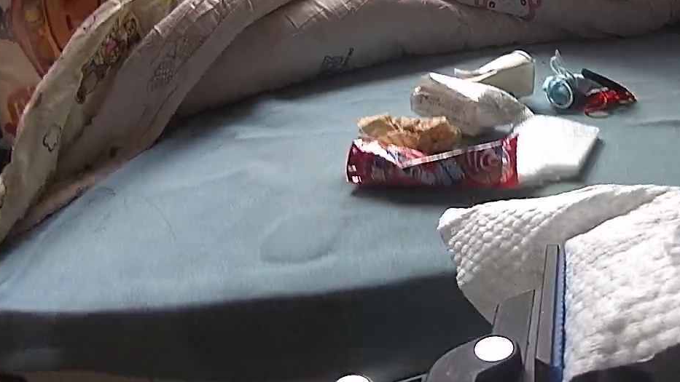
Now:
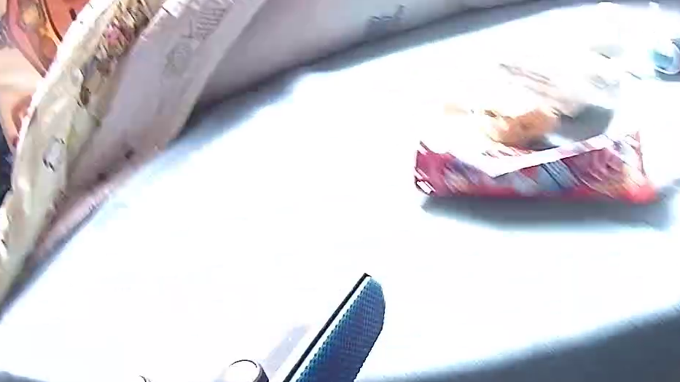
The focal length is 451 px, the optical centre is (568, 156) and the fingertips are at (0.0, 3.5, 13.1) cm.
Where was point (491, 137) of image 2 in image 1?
[407, 145]
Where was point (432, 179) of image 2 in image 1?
[360, 172]
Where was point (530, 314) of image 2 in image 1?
[413, 260]
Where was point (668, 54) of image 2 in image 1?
[562, 91]
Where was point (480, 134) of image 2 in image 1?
[399, 143]
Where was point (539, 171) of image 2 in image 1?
[436, 165]
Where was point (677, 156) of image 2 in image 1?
[549, 166]
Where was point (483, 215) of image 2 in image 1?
[397, 200]
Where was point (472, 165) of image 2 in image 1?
[389, 161]
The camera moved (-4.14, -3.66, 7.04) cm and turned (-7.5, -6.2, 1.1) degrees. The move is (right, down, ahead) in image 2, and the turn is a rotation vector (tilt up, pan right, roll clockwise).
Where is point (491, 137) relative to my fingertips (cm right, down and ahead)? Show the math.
Same point in image 1: (407, 145)
Lens distortion: small
Without the rotation = (407, 145) rotated by (7.5, 6.2, -1.1) degrees = (458, 89)
Parallax in y = 89 - 137 = -48 px
Pixels from centre = 89 - 156 = -67 px
Depth = (focal length * move down - pixels from centre * move ahead) / parallax = (451 * (-3.66) - (-67) * 7.04) / (-48) = (-1650.66 - (-471.68)) / (-48) = -1178.98 / (-48) = 24.6 cm
Right of the camera = (x - centre x) * depth / focal length = (491 - 568) * 24.6 / 451 = -4.2 cm
Down from the camera = (y - centre y) * depth / focal length = (137 - 156) * 24.6 / 451 = -1.0 cm
Offset = (right, down, depth) - fingertips = (-4.2, -1.0, 24.6) - (0.0, 3.5, 13.1) = (-4.2, -4.5, 11.5) cm
Would closing now pinch that exact spot? no
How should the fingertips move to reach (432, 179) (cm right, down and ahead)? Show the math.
Same point in image 1: (360, 172)
Lens distortion: large, but it mostly cancels out here
Without the rotation = (360, 172) rotated by (7.5, 6.2, -1.1) degrees = (416, 117)
Parallax in y = 117 - 179 = -62 px
Pixels from centre = 117 - 156 = -39 px
Depth = (focal length * move down - pixels from centre * move ahead) / parallax = (451 * (-3.66) - (-39) * 7.04) / (-62) = (-1650.66 - (-274.56)) / (-62) = -1376.1 / (-62) = 22.2 cm
Right of the camera ≈ -7.0 cm
Down from the camera ≈ 1.1 cm
Offset = (right, down, depth) - fingertips = (-7.0, 1.1, 22.2) - (0.0, 3.5, 13.1) = (-7.0, -2.4, 9.1) cm
Would closing now pinch that exact spot? no
